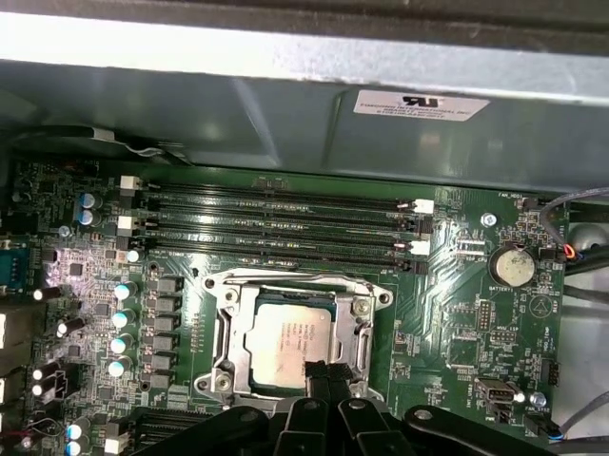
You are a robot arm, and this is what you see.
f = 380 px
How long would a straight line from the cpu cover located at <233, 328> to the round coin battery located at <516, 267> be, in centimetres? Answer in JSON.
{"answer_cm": 15.1}
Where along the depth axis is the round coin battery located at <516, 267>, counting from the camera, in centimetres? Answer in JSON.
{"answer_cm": 19.5}
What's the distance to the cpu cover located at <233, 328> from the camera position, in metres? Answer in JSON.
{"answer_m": 0.198}
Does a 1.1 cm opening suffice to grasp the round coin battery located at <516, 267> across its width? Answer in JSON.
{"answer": false}
